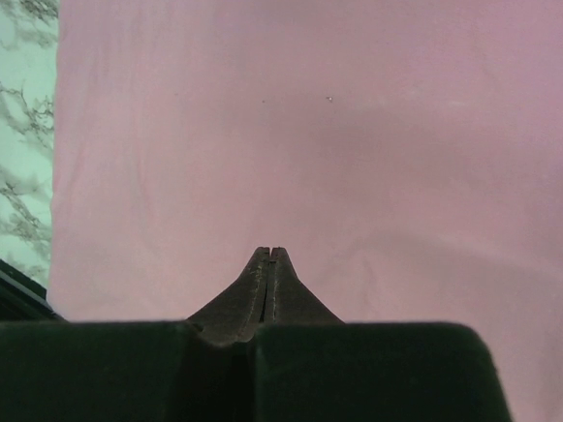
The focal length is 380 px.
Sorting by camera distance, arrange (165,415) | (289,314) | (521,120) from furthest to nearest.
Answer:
(521,120) > (289,314) > (165,415)

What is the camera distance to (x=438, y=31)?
211mm

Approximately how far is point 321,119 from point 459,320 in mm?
154

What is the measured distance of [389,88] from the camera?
0.228 metres

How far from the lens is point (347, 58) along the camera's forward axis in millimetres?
236

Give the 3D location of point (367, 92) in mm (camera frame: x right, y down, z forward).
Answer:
(54, -74, 234)

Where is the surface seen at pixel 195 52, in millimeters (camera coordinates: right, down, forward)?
(-66, -121, 289)

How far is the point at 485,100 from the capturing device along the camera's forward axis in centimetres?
20.5

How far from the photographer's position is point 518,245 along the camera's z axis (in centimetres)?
21.0

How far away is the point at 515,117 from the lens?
20.1 centimetres

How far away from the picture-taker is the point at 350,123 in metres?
0.242

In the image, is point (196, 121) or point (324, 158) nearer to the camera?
point (324, 158)

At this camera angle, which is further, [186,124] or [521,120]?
[186,124]

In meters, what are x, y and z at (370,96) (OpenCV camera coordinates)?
(0.055, -0.071, 0.234)

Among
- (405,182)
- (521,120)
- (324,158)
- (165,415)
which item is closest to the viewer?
(165,415)

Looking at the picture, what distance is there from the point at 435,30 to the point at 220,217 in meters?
0.196

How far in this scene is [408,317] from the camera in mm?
245

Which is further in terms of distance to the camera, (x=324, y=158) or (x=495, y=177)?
(x=324, y=158)

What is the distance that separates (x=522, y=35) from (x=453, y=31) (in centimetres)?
3.5

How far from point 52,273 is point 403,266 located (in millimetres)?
383

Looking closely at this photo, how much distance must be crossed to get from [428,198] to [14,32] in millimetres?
437

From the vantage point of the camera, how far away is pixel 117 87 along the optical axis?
33.2 centimetres

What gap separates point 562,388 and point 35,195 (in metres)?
0.492
